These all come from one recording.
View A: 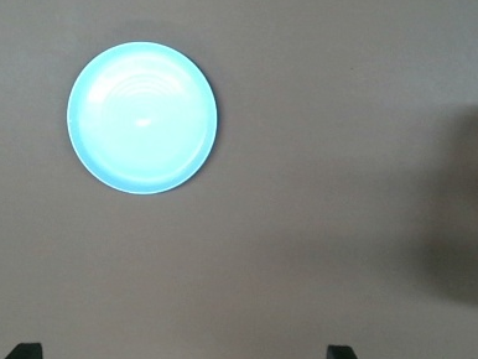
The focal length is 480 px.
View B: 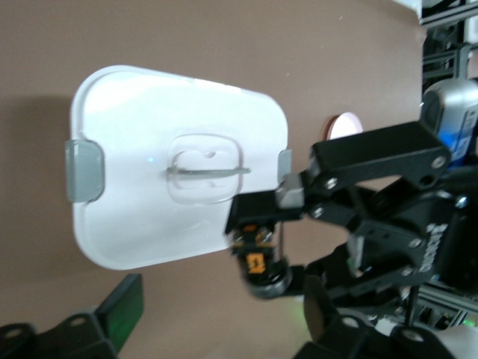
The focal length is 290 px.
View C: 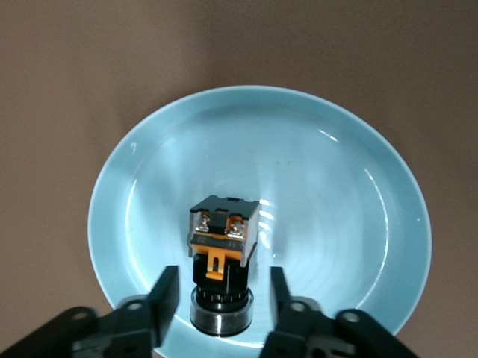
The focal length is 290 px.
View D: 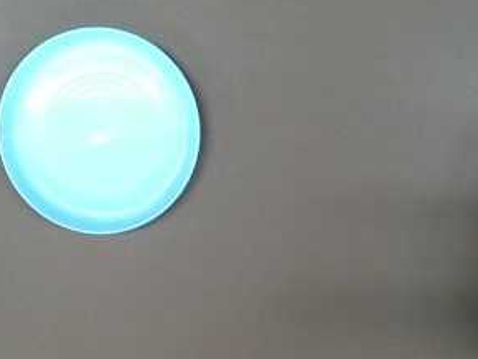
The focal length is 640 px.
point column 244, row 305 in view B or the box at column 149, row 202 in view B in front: the box at column 149, row 202 in view B
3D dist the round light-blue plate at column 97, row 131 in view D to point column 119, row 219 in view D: 8.4 centimeters
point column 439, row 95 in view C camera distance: 13.9 centimeters
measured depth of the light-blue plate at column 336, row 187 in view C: 15.3 centimeters
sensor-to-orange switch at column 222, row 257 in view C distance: 13.0 centimeters
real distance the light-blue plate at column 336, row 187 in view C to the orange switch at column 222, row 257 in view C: 7.1 centimeters
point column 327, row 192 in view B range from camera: 21.6 centimeters
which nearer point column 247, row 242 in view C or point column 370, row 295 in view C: point column 247, row 242 in view C
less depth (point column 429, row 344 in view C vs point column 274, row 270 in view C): point column 274, row 270 in view C
